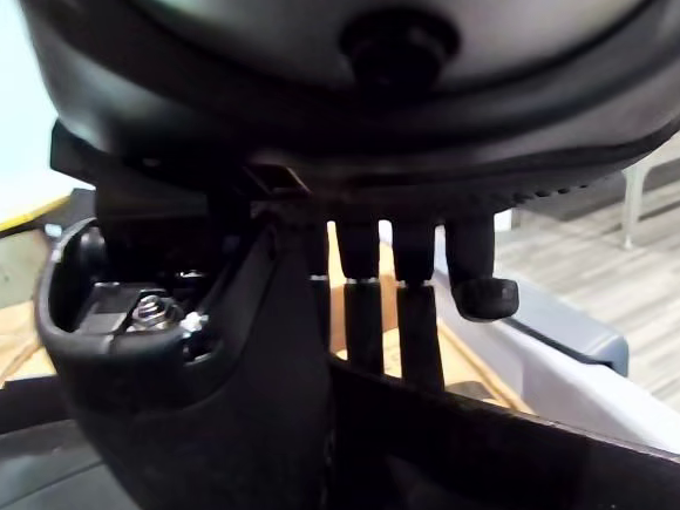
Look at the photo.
So how far away from us is the point at column 95, row 264 in this picture?
a: 6.3 centimeters
b: 13.4 centimeters
-> a
Compute the norm of the vector from the point at column 59, row 269 to the point at column 358, row 338.
a: 15.2 centimeters
b: 4.7 centimeters
c: 8.4 centimeters
d: 27.4 centimeters
-> c
Estimate the distance from the camera to the point at column 283, row 509.
a: 1.6 centimeters
b: 3.3 centimeters
c: 6.8 centimeters
-> c
How long would a straight line from the point at column 175, row 43 to the point at column 283, row 509 be?
a: 3.8 centimeters
b: 8.1 centimeters
c: 17.1 centimeters
-> b
the point at column 358, row 338 further than 7 centimeters from cam
a: Yes
b: No
-> a
